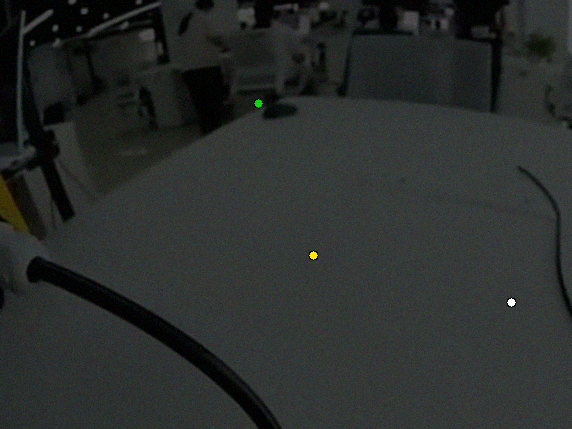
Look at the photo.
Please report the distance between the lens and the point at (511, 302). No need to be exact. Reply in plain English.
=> The scene depth at the point at (511, 302) is 0.31 m.
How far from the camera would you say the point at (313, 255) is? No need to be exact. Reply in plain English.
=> The camera sees the point at (313, 255) at a depth of 0.41 m.
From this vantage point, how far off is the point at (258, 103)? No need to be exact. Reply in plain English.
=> The distance from the camera to the point at (258, 103) is 3.29 m.
